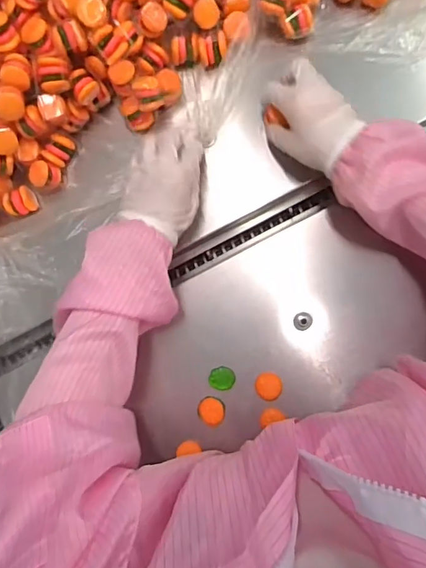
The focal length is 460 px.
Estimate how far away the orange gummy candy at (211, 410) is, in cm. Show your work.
Edge pixels: (211, 396), (211, 427)
Real size ≈ 3.3 cm
Size in the image = 427 - 396 = 31 px
Depth = focal length × real size / size in the image = 460 × 3.3 / 31 = 49.0 cm
